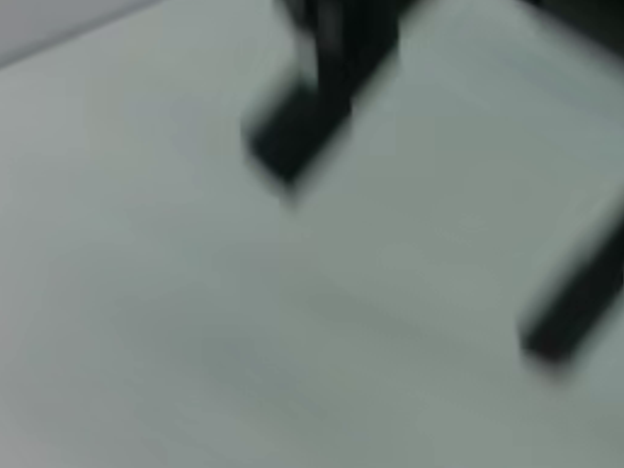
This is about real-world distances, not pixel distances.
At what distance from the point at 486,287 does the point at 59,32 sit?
22.7cm

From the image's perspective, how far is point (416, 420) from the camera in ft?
1.56

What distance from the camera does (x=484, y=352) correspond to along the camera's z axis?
522mm

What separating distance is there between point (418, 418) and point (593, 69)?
1.161 feet

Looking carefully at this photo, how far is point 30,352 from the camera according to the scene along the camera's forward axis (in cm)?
46.4

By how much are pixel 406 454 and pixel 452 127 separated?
25.1 cm

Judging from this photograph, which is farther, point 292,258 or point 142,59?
point 142,59

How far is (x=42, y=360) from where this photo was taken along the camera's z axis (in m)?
0.46

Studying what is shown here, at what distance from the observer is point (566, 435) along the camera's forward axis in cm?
48.9

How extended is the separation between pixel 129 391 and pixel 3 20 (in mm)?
215

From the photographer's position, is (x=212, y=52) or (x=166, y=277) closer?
(x=166, y=277)

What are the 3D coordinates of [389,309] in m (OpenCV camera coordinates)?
(0.028, 0.027, 0.532)

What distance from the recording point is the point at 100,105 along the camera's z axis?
61.8cm

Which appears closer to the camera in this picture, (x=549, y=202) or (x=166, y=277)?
(x=166, y=277)

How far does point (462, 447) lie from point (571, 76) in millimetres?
342

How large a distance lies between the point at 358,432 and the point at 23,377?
0.346 ft

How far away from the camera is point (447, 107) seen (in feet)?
2.29

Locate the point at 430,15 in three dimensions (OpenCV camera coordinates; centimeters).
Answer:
(6.3, -11.6, 79.3)

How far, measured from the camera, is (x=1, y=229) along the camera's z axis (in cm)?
52.1

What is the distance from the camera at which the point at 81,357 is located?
1.533 ft

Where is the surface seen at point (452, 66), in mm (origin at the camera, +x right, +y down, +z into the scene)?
(70, -83, 739)
